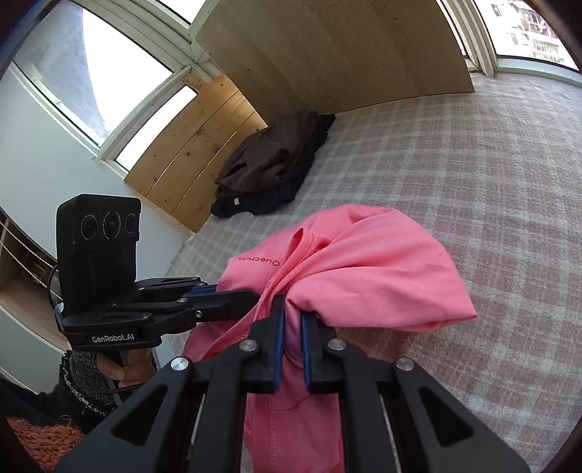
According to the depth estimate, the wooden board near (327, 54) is 322 millimeters from the camera.
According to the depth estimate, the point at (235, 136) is 586 millimeters from the camera.
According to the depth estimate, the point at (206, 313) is 115 millimeters from the camera.
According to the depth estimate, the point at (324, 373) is 66 millimeters from the camera.
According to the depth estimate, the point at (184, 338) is 357 millimeters from the camera.
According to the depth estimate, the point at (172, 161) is 516 millimeters from the camera.
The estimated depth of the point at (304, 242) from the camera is 118 millimeters.
